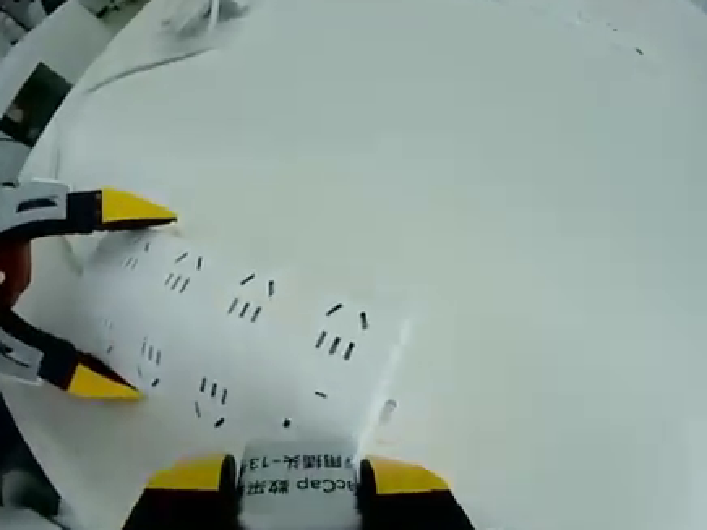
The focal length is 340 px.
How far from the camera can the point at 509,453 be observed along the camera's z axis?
0.135 meters

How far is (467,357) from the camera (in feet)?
0.506

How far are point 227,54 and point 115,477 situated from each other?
1.217 ft

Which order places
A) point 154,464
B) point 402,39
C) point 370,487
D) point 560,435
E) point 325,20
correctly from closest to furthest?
point 370,487 < point 560,435 < point 154,464 < point 402,39 < point 325,20

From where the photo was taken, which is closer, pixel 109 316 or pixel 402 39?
pixel 109 316

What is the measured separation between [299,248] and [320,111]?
0.331 feet

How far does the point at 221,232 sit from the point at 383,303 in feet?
0.355

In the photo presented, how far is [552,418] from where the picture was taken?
13.6cm

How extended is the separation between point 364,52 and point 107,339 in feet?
0.895

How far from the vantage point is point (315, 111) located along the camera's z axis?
8.54 inches

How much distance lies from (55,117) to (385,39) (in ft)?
1.603

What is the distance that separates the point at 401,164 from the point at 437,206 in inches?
1.31

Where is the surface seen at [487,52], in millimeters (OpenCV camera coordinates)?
(107, -163, 210)

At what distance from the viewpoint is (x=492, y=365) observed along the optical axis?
151 mm

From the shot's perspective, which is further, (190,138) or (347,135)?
(190,138)

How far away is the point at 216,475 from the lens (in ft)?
0.258

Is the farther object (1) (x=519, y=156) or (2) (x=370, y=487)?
(1) (x=519, y=156)

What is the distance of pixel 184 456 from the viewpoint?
0.161 m

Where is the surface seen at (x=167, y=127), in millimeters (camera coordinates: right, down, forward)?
(-153, -125, 248)

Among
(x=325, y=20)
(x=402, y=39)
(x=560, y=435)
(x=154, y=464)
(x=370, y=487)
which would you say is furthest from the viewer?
(x=325, y=20)

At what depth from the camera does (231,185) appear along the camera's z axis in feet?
0.691

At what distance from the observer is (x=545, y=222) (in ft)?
0.546

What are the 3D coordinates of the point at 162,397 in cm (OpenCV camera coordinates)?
(-10.8, 7.4, 16.2)
